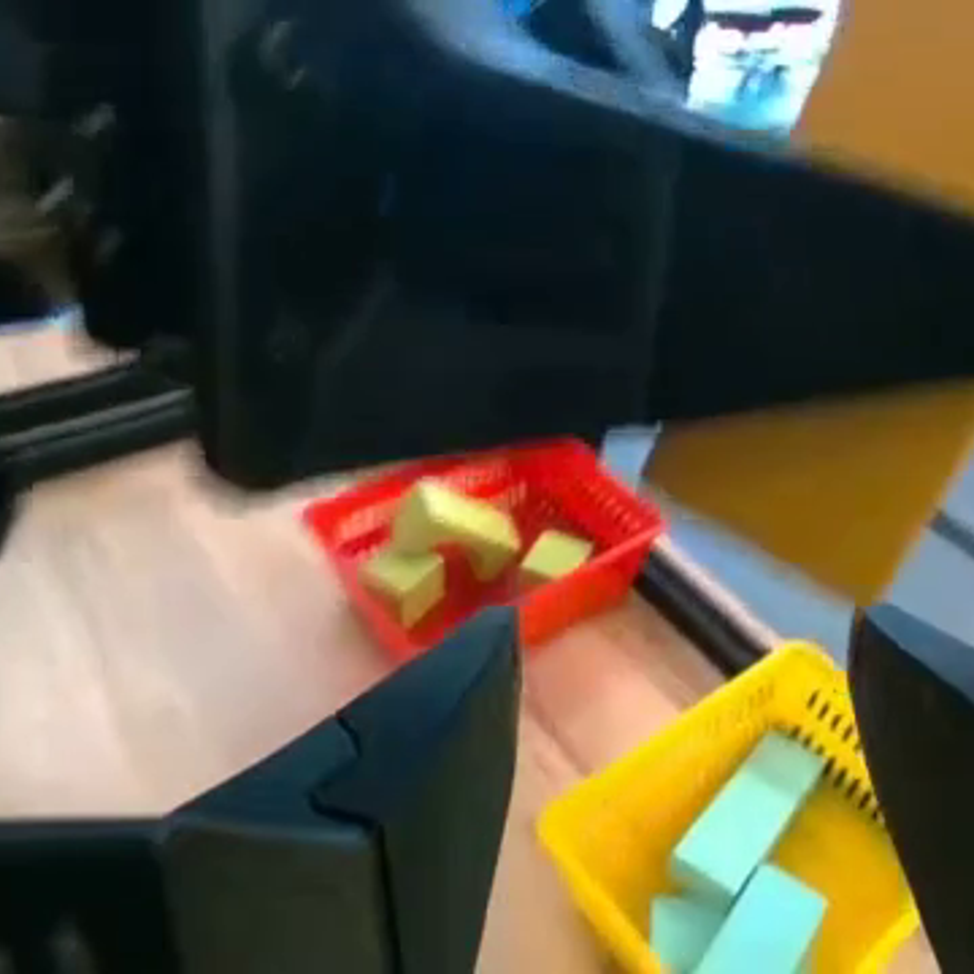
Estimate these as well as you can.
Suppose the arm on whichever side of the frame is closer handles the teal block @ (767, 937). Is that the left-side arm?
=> no
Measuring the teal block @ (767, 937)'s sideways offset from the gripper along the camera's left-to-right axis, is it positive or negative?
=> positive
